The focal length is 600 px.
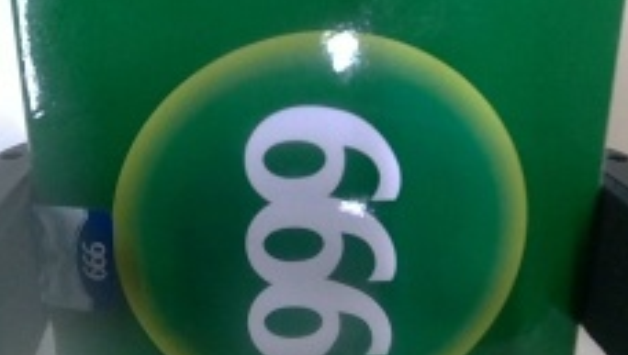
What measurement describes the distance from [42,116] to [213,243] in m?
0.026

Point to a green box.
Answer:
(315,160)

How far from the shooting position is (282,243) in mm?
76

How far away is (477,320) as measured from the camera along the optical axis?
8.2cm

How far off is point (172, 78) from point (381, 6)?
0.026 m

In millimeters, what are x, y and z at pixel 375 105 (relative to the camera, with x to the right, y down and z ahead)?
(7, -9, 71)

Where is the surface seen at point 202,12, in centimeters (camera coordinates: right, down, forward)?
(-1.3, -1.9, 6.7)

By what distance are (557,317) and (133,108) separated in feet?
0.206

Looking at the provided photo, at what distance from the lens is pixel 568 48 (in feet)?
0.241

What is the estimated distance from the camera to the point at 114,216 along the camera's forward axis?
0.244ft

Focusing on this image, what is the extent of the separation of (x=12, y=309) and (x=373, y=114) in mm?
51

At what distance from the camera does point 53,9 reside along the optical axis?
0.066 m

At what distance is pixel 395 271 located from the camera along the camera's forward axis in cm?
7.8

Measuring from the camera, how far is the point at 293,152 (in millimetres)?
72

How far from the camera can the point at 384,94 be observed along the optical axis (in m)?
0.071
